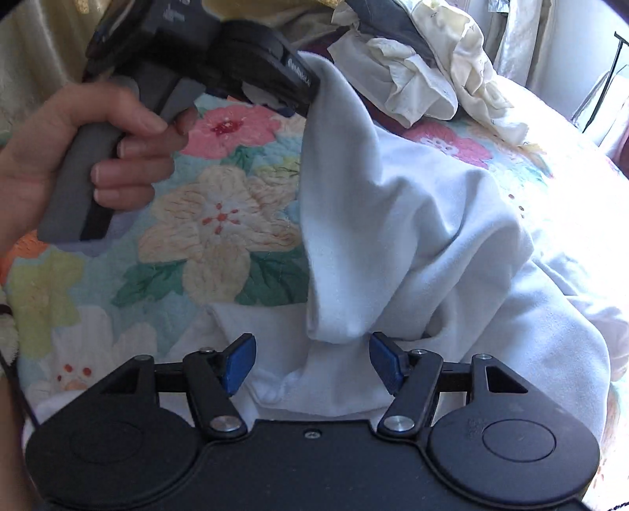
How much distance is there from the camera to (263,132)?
1.166 feet

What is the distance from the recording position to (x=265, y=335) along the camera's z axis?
194 millimetres

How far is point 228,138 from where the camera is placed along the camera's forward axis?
348 mm

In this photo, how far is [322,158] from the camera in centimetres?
16.1

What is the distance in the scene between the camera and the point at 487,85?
1.236ft

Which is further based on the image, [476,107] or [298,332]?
[476,107]

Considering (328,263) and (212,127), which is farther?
(212,127)

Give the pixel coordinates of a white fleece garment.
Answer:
(425,236)

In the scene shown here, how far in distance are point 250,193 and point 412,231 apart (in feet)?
0.647

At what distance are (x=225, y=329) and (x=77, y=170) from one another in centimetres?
14.0

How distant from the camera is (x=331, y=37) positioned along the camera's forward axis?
47.0cm

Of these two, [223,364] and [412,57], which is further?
[412,57]

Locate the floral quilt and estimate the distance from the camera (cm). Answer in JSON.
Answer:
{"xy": [220, 232], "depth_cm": 25.5}

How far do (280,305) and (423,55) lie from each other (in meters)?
0.463

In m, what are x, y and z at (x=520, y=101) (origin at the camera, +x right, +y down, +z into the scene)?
(0.595, -0.489, 0.567)

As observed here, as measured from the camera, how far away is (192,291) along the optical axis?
0.724 ft

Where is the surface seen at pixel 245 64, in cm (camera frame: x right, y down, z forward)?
(-3.3, -10.6, 11.8)

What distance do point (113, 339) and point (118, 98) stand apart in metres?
0.180

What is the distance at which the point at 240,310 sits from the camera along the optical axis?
20.9 centimetres
